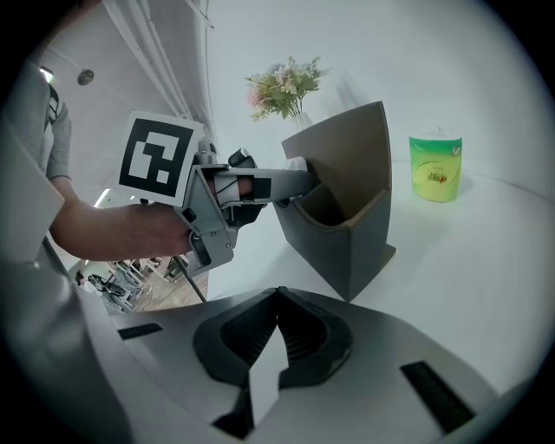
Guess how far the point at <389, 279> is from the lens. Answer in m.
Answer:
0.115 metres.
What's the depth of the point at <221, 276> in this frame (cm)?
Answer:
26.9 centimetres.
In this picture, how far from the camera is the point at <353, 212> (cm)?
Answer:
12.6 centimetres.
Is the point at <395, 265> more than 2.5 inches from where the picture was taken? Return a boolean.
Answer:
True
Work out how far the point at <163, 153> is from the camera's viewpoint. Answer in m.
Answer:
0.069 metres.
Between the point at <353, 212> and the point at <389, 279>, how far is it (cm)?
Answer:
8.9 centimetres.
